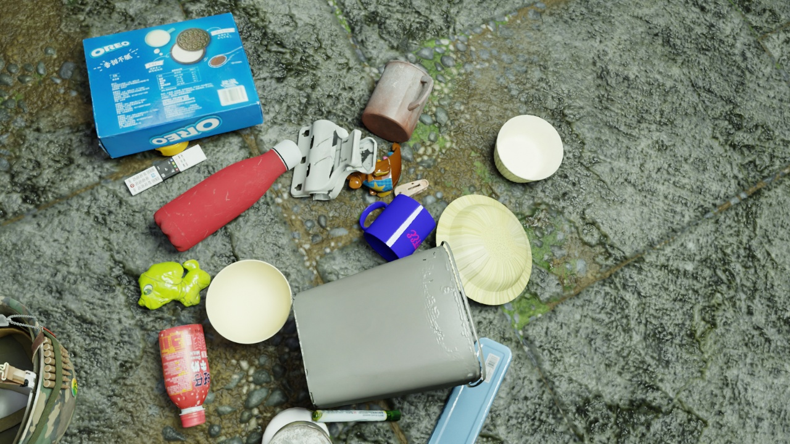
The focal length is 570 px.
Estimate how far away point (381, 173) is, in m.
0.895
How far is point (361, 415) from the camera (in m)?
0.804
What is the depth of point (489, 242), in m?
0.882
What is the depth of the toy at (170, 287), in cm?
84.0
